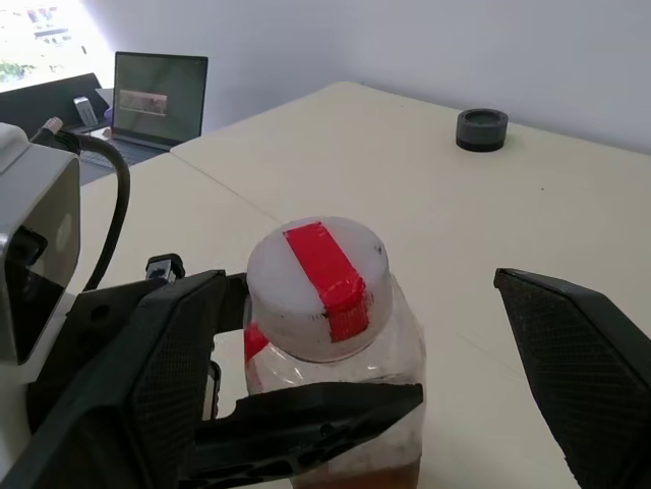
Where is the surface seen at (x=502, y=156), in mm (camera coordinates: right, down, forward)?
(227, -111, 498)

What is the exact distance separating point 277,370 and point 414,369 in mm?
35

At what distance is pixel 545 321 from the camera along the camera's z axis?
0.267 feet

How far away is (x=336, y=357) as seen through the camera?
95 millimetres

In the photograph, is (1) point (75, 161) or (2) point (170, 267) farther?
(2) point (170, 267)

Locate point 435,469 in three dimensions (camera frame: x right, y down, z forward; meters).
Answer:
(0.065, 0.127, 0.226)

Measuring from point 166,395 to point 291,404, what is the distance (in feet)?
0.127

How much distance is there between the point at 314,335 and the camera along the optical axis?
90 millimetres

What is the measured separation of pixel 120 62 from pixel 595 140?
3.696ft

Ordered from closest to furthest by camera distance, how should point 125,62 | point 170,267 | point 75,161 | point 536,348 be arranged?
point 536,348, point 75,161, point 170,267, point 125,62

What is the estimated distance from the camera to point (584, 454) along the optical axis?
0.228ft

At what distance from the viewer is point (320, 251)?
0.318 feet

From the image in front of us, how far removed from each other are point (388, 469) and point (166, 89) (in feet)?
3.559

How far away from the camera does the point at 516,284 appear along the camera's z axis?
9.4cm

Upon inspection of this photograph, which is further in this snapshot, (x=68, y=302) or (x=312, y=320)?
(x=68, y=302)

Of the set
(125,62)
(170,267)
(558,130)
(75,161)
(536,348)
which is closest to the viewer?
(536,348)

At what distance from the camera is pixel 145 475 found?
6.1 cm

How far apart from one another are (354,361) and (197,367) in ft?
0.123

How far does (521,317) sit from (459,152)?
466 millimetres

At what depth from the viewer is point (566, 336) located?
0.075 metres

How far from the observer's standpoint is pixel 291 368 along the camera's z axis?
0.323ft

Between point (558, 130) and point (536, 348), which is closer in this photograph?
point (536, 348)

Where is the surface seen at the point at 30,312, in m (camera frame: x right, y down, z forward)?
(-0.072, 0.016, 0.098)
